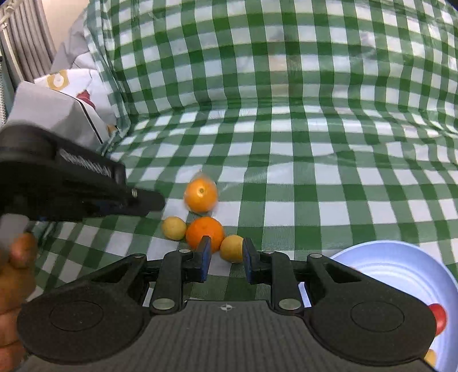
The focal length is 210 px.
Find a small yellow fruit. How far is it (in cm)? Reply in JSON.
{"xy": [174, 226], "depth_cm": 22.0}
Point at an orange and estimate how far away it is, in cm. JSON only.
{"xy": [204, 226], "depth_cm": 20.5}
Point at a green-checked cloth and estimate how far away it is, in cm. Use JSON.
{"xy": [317, 111], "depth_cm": 34.4}
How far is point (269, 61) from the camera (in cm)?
33.6
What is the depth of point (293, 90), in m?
0.360
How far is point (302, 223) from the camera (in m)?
0.213
